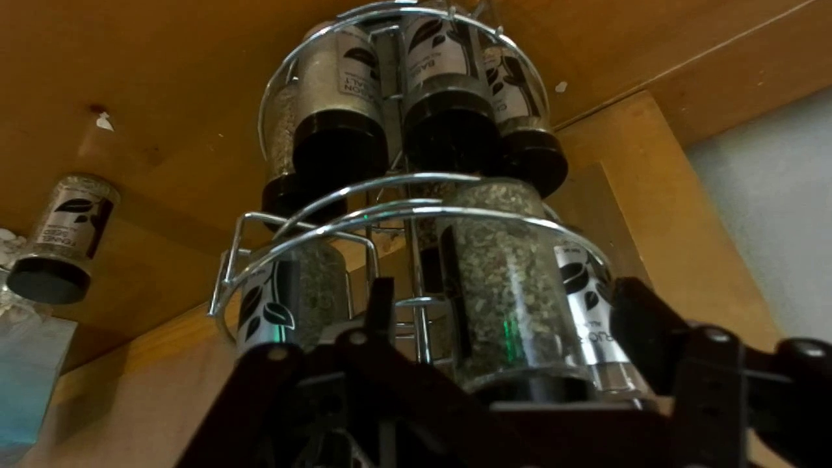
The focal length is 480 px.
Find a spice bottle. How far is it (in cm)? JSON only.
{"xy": [50, 272], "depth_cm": 32.3}
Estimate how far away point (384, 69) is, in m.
0.273
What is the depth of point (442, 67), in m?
0.227
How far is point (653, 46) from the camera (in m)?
0.311
